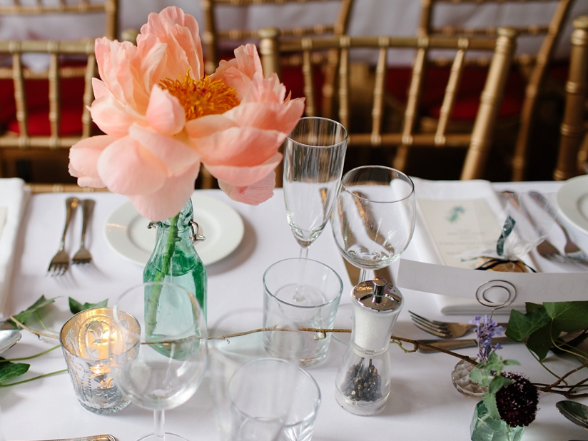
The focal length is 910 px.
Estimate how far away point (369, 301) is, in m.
0.84
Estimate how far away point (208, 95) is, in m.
0.77
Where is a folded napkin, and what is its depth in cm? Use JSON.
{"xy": [1, 260], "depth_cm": 107.2}
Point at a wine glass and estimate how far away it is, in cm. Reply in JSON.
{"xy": [158, 377], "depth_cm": 79.3}
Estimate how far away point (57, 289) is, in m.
1.04
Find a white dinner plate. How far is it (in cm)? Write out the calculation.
Location: (205, 215)
Endpoints: (104, 234), (243, 227)
Span in the image = √((243 − 104)² + (234 − 227)²) = 139 px
Real span ≈ 17.3 cm
Distance from the camera = focal length × real span / span in the image = 910 × 17.3 / 139 = 113.3 cm
